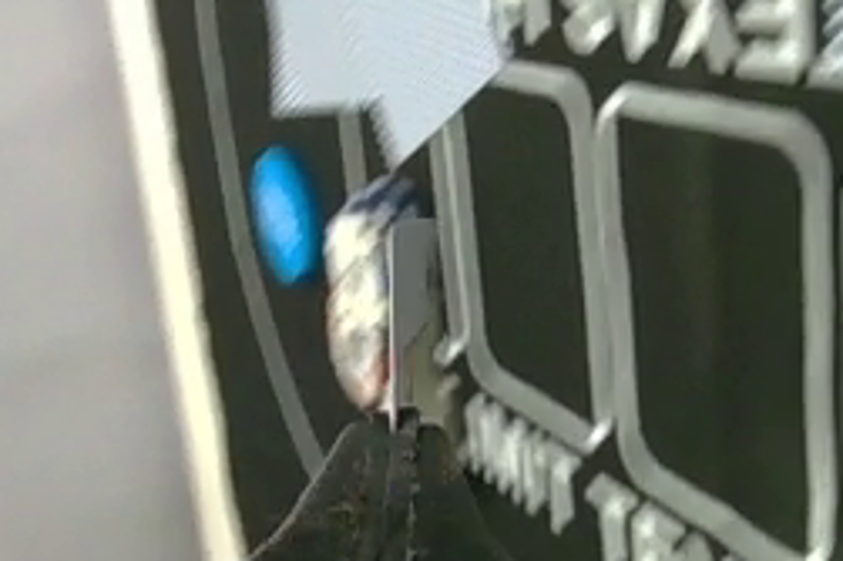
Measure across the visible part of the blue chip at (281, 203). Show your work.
Actual size ≈ 5.0 cm
Opposite edges: (269, 153), (300, 280)
Size in pixels = √((300 − 269)² + (280 − 153)²) = 131 px
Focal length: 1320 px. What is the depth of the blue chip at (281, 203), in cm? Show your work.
Distance from the camera = focal length × actual size / size in pixels = 1320 × 5.0 / 131 = 50.4 cm
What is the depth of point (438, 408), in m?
0.41
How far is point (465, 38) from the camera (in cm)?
34.8
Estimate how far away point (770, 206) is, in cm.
24.9
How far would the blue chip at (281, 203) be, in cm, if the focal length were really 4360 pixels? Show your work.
Distance from the camera = focal length × actual size / size in pixels = 4360 × 5.0 / 131 = 166.4 cm
